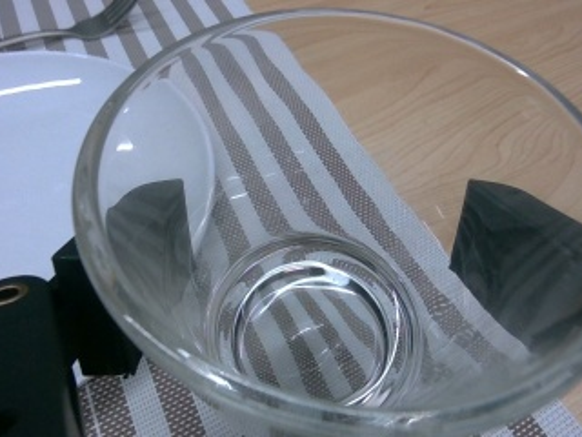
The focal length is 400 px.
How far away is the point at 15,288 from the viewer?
0.071 m

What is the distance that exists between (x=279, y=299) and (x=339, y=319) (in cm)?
2.6

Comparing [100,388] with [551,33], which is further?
[551,33]

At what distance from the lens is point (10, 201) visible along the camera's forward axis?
19.2 centimetres

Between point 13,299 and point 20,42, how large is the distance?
254mm

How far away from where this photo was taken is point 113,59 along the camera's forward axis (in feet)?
0.820

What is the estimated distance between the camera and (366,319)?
16.3 cm

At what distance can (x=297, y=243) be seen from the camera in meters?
0.175

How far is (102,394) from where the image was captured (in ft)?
0.492

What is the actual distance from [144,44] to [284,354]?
0.217 meters

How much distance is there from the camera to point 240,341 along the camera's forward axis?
15.6 centimetres

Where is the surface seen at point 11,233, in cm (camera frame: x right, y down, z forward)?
(-12.9, 0.7, 18.3)

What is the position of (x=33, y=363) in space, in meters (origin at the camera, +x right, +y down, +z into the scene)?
(-0.037, 0.021, 0.056)

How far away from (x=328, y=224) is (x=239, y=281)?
4.7cm

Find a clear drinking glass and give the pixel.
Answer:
(350,365)

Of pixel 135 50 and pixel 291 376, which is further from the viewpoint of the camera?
pixel 135 50

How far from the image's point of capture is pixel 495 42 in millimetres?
277

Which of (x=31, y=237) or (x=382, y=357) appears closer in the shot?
(x=382, y=357)
